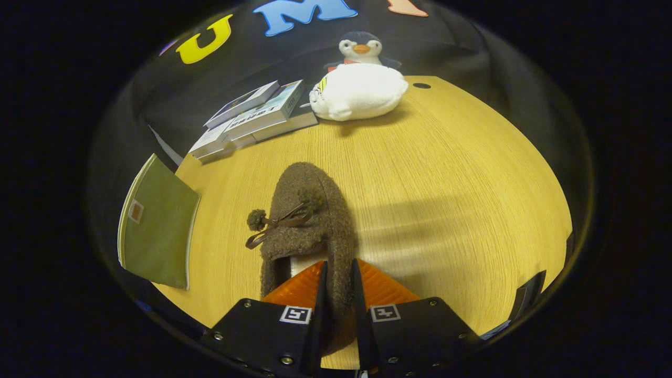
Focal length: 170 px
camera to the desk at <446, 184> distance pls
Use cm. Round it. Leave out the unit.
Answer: 18
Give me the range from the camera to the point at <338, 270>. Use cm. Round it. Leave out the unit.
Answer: 12
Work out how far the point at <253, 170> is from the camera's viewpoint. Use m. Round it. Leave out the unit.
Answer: 0.28
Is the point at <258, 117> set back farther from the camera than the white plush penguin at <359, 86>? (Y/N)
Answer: Y
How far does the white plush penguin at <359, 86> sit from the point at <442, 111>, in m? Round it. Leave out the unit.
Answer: 0.19
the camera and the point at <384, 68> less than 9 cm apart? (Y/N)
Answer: N
